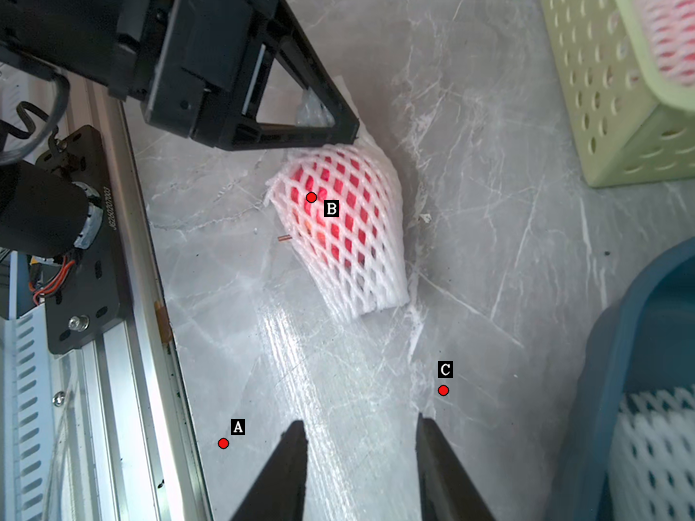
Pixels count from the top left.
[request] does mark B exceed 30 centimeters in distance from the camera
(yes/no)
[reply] No
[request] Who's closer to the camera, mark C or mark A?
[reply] Mark C
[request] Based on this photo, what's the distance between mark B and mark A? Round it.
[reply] About 16 centimeters
